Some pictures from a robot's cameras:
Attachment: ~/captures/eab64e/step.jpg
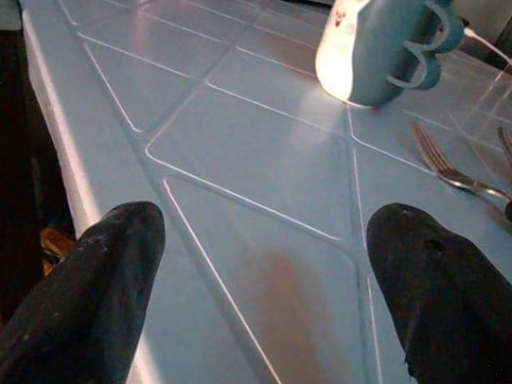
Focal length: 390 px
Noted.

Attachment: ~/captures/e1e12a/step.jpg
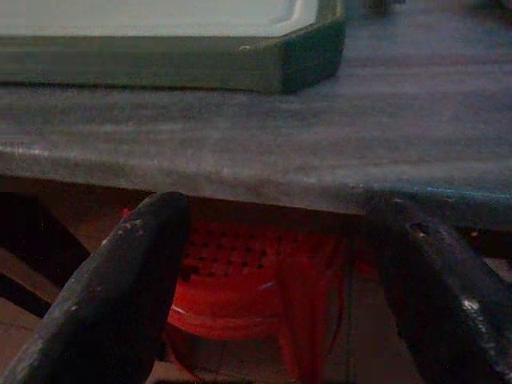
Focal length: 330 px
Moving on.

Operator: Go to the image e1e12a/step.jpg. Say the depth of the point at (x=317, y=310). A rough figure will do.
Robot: Roughly 39 cm from the viewpoint.
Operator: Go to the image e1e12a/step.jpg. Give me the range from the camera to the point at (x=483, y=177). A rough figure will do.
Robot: I'd say 9 cm.
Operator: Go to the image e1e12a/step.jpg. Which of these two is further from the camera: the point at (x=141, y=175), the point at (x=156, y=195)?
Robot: Farther: the point at (x=141, y=175)
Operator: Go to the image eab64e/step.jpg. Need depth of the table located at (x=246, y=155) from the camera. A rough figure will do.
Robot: Around 20 cm.
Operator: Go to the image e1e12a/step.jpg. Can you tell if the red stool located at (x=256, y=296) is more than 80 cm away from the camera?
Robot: Nope.
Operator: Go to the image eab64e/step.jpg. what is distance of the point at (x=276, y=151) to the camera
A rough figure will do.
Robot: Roughly 21 cm.
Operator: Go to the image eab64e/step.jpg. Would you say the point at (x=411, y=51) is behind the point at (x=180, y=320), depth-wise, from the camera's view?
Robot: Yep.
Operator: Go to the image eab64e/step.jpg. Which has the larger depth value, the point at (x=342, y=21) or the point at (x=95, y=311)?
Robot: The point at (x=342, y=21) is the farther one.
